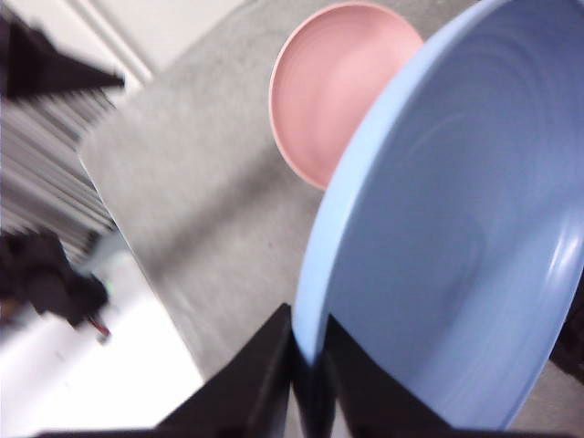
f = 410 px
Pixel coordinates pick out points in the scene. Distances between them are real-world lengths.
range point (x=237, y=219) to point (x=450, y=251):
41 cm.
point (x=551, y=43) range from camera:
15 cm.
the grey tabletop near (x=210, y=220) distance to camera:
57 cm.
